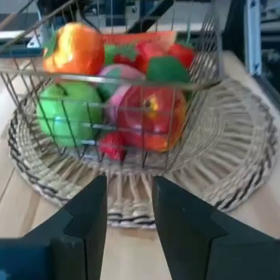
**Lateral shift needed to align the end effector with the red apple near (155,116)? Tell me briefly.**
Close to 3.7cm to the right.

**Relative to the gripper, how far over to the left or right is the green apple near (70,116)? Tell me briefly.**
5.0cm to the left to line up with the green apple near (70,116).

